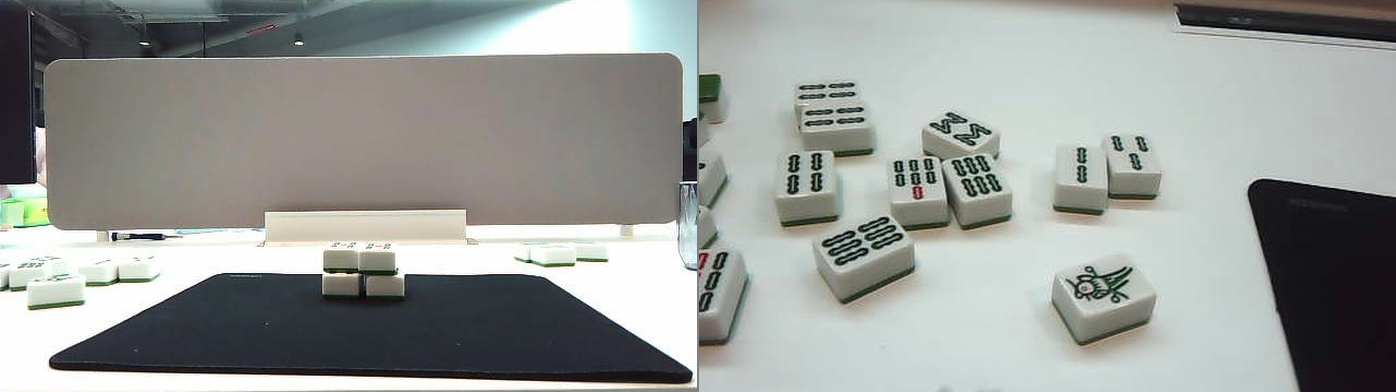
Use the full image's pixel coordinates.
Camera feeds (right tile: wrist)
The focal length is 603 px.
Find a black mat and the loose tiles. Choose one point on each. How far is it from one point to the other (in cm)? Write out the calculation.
Black mat: pixel (1372, 313), depth ~ 32.6 cm
Loose tiles: pixel (864, 256), depth ~ 30.7 cm
Difference in the image plane ~ 26.9 cm
Depth difference = 32.6 - 30.7 = 1.9 cm
Straight-line distance = sqrt(difference in the image plane**2 + depth difference**2) = sqrt(26.9**2 + 1.9**2) = 27.0 cm
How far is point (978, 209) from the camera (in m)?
0.353
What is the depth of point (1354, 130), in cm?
47.6
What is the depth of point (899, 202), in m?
0.343
